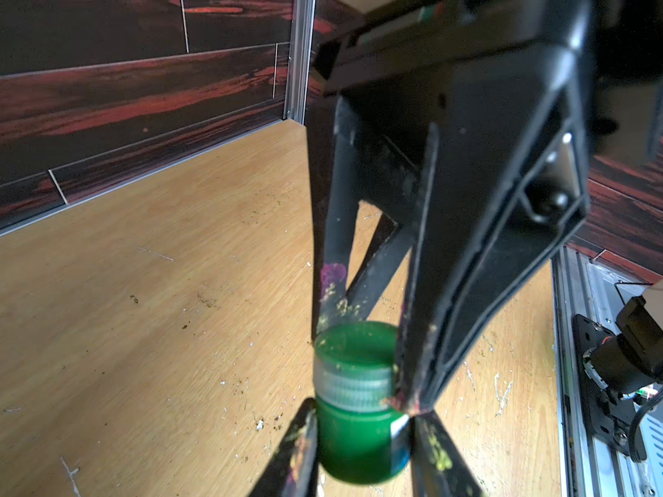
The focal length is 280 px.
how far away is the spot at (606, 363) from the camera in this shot 35.0 centimeters.
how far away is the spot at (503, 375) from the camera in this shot 36.4 centimeters.
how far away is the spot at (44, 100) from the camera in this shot 36.1 centimeters.
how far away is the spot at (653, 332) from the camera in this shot 29.0 centimeters.
